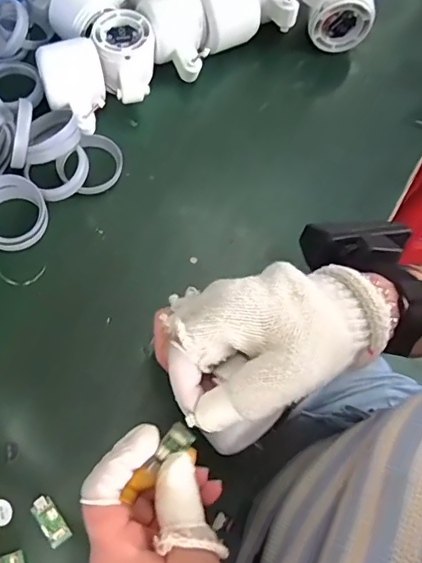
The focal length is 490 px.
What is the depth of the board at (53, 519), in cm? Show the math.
Opposite edges: (37, 498), (63, 543)
Actual size ≈ 3.5 cm
Apparent size = √((63 − 37)² + (543 − 498)²) = 52 px
Depth = focal length × actual size ÷ apparent size = 490 × 3.5 ÷ 52 = 33.0 cm
